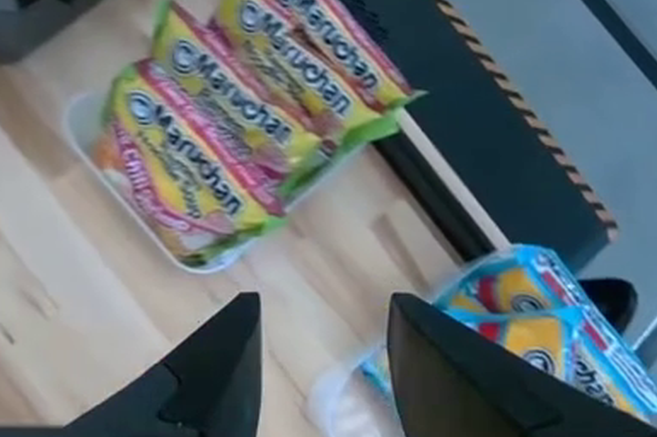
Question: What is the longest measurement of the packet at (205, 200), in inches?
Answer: 4.7

